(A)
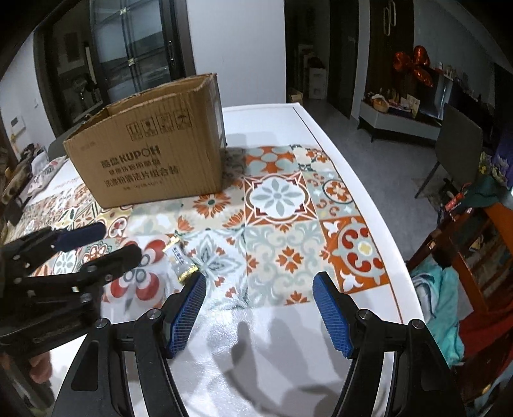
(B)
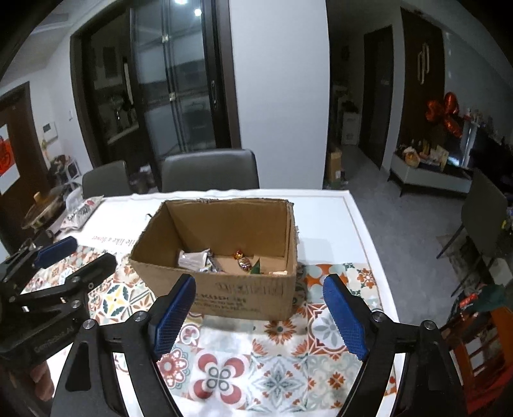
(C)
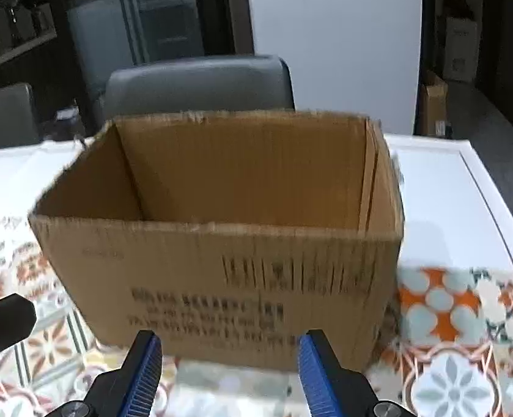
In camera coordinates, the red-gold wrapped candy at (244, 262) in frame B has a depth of thirty-nine centimetres.
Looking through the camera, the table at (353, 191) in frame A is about twenty-seven centimetres away.
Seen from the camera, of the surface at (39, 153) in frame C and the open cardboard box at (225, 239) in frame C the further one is the surface at (39, 153) in frame C.
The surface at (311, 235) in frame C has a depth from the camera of eighteen centimetres.
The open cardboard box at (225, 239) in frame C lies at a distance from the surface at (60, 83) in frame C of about two hundred seventy-one centimetres.
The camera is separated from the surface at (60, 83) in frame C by two hundred thirty-three centimetres.
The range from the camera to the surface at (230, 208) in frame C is thirty-seven centimetres.
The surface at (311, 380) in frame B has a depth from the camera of twenty-two centimetres.
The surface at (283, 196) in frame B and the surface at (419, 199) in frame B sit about two hundred eighteen centimetres from each other.
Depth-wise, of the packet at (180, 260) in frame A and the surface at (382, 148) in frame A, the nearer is the packet at (180, 260) in frame A.
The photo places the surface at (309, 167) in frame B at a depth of one hundred thirty-eight centimetres.
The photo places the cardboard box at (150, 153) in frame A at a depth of twenty-one centimetres.
